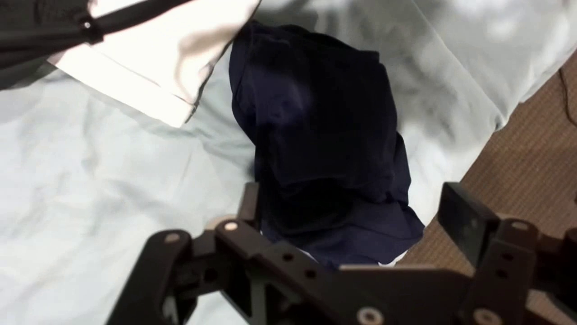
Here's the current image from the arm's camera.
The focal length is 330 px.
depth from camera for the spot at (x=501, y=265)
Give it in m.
Its depth is about 0.089 meters.
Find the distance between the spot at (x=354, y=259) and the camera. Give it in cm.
Estimated at 29.2 centimeters.
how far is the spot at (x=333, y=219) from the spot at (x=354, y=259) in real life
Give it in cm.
Somewhere around 4.8 centimeters.
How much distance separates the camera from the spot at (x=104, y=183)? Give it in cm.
That's 35.2 centimeters.
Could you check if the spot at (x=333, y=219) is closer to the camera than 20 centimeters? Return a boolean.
False
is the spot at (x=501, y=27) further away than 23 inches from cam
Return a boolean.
False
